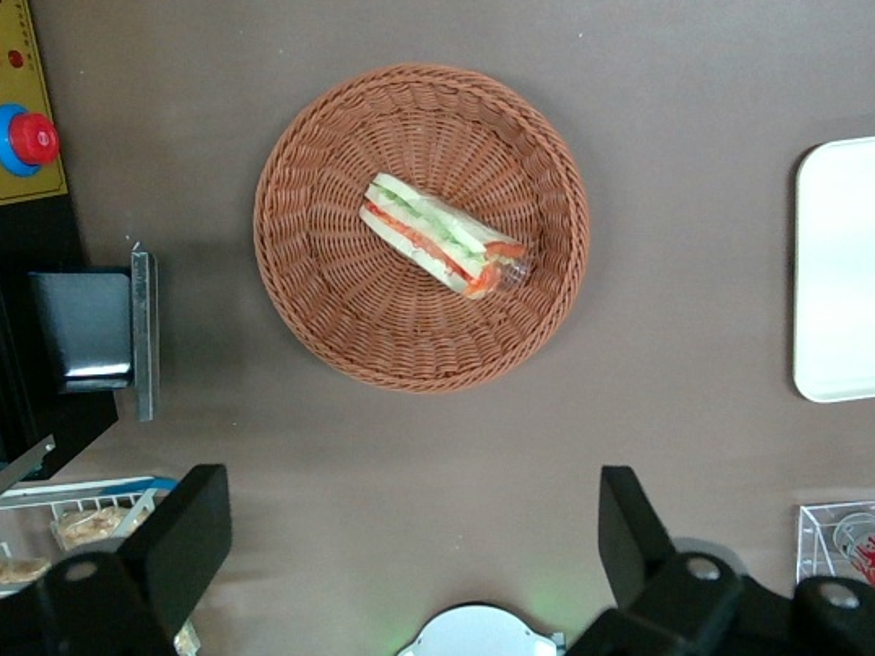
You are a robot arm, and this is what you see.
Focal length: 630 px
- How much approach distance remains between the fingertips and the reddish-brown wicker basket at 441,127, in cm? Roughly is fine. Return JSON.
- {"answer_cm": 43}
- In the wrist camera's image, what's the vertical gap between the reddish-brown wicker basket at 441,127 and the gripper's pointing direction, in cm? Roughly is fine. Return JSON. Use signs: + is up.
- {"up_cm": 11}
